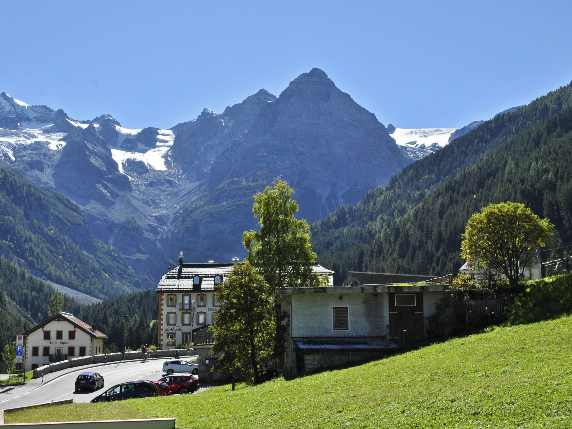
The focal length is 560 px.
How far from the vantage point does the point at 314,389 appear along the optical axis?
22.7m

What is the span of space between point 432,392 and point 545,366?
3776 millimetres

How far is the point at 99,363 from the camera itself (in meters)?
64.1

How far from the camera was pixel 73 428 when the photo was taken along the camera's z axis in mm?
18806

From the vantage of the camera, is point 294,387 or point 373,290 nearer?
point 294,387

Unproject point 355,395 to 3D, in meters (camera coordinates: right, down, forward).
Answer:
(2.47, 6.48, 20.09)

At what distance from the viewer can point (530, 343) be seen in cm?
2197

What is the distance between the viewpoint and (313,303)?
110 feet

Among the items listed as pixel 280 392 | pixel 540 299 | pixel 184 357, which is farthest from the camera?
pixel 184 357

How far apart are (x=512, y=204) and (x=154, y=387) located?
77.9 ft

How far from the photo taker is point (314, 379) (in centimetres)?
2567

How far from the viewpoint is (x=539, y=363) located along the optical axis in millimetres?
18994

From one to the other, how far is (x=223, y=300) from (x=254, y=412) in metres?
12.8

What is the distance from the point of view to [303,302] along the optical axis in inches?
1315

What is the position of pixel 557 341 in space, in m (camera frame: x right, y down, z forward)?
(10.09, 4.73, 21.03)

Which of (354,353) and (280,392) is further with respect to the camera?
(354,353)

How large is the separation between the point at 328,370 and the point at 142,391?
10695mm

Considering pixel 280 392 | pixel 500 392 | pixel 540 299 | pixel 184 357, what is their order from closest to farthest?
pixel 500 392 → pixel 280 392 → pixel 540 299 → pixel 184 357

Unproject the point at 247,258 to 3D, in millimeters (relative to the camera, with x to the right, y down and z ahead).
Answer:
(-3172, 3682, 46287)

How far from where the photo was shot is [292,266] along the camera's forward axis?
45394 mm

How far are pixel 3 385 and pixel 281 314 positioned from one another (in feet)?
92.7

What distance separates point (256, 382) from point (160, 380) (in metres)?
7.97

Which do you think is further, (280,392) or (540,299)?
(540,299)
